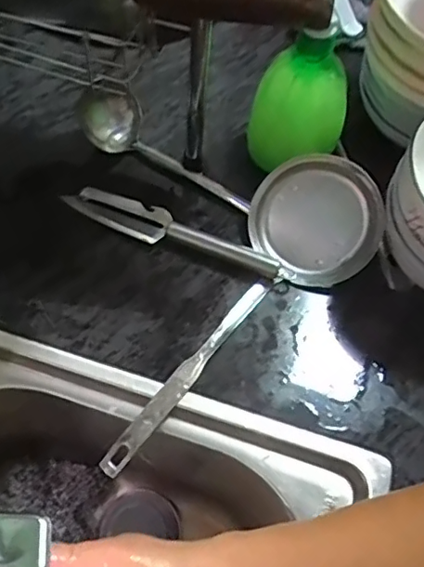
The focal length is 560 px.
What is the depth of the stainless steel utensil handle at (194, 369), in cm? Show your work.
Edge pixels: (263, 285), (104, 473)
Actual size ≈ 20.1 cm
Size in pixels = √((263 - 104)² + (473 - 285)²) = 246 px
Depth = focal length × actual size / size in pixels = 560 × 20.1 / 246 = 45.8 cm
